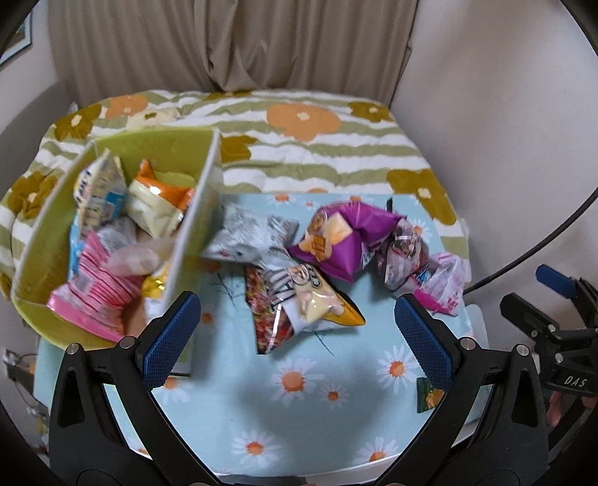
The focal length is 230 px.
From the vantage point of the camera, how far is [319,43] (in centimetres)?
96.6

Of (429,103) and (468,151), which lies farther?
(429,103)

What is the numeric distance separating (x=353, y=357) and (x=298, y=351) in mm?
73

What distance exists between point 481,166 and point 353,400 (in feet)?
2.940

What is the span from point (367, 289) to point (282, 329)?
15.9 centimetres

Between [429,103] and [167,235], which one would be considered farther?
[429,103]

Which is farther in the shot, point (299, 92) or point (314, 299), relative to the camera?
point (299, 92)

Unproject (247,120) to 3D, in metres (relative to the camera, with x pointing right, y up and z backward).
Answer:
(-0.207, 0.443, -0.850)

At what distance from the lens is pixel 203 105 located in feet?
3.030

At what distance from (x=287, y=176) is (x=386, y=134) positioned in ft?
1.728

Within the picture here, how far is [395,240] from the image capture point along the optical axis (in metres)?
0.268

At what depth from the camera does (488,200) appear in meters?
0.644

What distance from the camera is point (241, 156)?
28.20 inches

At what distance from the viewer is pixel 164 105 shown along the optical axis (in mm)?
922

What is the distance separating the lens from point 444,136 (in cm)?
84.4

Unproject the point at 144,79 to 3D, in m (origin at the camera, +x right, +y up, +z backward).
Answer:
(-0.839, 0.820, -0.836)

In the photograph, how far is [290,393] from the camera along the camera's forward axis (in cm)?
23.0
